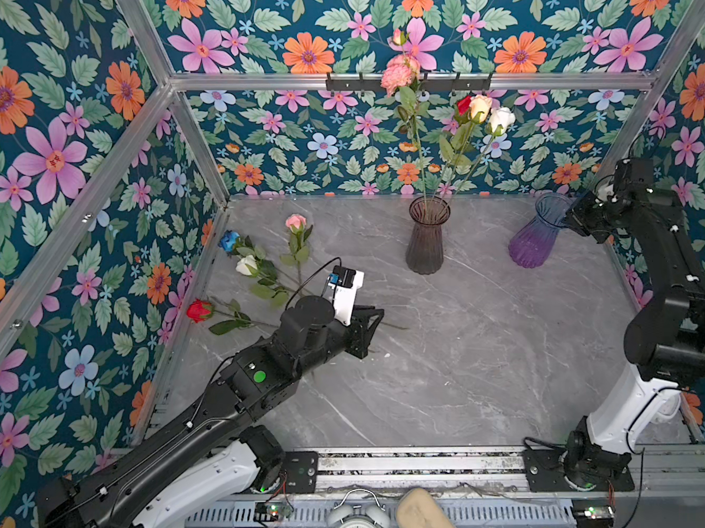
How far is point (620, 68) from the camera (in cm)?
93.7
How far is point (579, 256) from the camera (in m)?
1.084
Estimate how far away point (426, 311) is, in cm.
97.4
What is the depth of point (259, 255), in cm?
104.9
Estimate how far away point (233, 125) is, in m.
1.053
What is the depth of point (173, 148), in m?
1.004
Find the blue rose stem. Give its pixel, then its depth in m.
(230, 241), 1.048 m
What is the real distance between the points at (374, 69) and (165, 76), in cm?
50.0
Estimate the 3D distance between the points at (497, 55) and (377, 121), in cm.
34.2
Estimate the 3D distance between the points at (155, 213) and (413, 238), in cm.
63.1
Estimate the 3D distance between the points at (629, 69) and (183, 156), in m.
1.171
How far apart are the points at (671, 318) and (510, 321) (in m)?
0.479
